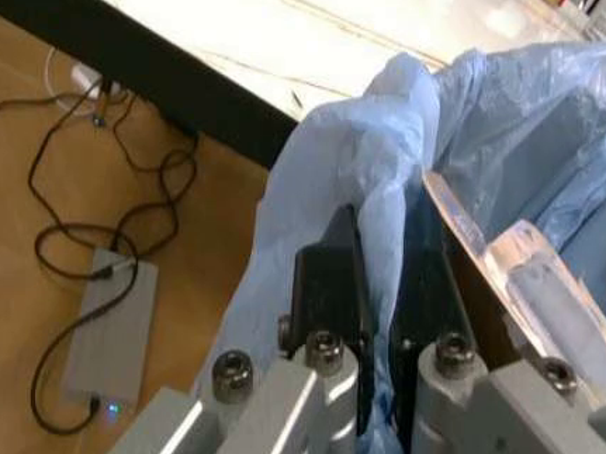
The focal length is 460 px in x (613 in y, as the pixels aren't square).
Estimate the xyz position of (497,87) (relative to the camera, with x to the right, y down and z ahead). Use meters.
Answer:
(0.080, -0.043, 0.184)

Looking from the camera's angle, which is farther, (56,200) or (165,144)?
(165,144)

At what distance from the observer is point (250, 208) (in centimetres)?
133.5

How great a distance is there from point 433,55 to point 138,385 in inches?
29.61

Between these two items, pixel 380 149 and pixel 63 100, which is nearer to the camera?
pixel 380 149

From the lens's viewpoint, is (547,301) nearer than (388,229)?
No

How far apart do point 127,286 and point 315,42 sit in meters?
0.803

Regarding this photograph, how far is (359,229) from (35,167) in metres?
1.165

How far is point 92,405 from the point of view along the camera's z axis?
2.895 feet

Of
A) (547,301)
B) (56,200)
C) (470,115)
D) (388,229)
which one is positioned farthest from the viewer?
(56,200)

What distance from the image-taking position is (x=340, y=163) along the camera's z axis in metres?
0.137

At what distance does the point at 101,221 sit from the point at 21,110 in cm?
30.6

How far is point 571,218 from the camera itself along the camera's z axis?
19.4cm

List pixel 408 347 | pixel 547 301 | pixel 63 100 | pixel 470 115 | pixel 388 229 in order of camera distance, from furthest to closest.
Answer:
1. pixel 63 100
2. pixel 470 115
3. pixel 547 301
4. pixel 388 229
5. pixel 408 347

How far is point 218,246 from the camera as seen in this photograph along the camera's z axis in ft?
3.985

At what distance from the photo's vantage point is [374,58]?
0.349 meters

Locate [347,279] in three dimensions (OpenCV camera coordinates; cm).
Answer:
(1.1, 0.9, 10.5)

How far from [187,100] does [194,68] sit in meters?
0.020

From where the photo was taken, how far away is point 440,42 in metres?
0.432

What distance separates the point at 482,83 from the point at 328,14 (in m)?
0.191

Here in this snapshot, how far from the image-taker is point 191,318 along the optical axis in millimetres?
1076

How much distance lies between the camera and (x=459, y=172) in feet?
0.609

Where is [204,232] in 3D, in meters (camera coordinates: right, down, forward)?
(-0.258, 0.011, 1.221)
